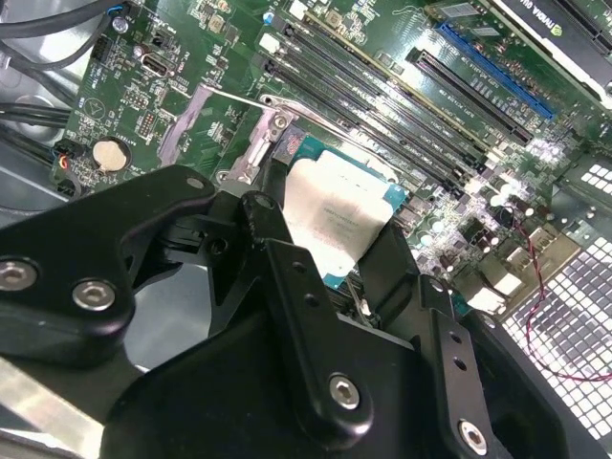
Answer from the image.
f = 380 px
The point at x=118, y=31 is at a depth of 20.5 centimetres.
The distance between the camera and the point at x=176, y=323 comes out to 21.7 centimetres.
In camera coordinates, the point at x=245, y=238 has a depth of 10.5 centimetres.
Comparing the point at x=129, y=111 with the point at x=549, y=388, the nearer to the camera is the point at x=549, y=388.
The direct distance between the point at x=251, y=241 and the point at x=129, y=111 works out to 17.6 centimetres.
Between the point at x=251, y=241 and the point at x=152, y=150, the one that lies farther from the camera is the point at x=152, y=150.
